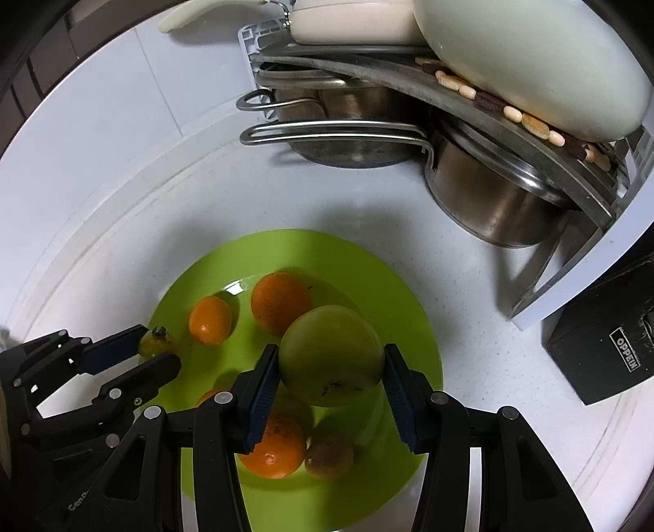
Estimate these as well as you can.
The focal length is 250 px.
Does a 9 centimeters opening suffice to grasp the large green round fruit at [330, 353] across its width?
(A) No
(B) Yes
(B) Yes
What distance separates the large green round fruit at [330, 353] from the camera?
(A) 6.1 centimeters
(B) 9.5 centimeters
(B) 9.5 centimeters
